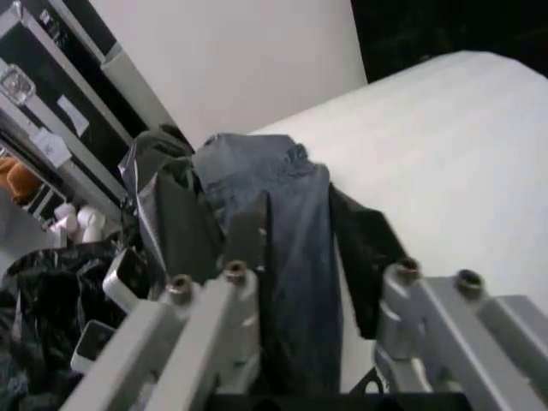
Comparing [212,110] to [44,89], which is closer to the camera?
[212,110]

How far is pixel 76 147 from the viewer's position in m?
0.99

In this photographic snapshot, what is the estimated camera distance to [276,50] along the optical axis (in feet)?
1.83

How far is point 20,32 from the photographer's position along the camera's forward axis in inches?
34.39

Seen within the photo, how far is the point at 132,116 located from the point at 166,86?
53.8cm

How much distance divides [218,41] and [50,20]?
0.95m

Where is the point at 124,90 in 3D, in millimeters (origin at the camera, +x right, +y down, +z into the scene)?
(-558, -336, 1055)

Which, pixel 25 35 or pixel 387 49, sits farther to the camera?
pixel 25 35

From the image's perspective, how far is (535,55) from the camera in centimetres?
35.7

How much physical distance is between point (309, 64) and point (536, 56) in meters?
0.34

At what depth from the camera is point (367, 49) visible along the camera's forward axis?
17.62 inches

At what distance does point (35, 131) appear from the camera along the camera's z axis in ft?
2.98

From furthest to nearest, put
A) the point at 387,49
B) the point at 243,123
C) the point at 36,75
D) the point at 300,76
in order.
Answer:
1. the point at 36,75
2. the point at 243,123
3. the point at 300,76
4. the point at 387,49

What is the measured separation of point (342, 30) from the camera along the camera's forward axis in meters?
0.48

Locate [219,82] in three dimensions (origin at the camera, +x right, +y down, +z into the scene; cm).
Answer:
(-12.2, -22.5, 66.6)

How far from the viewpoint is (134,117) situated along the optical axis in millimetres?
1185

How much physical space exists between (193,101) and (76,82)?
561mm
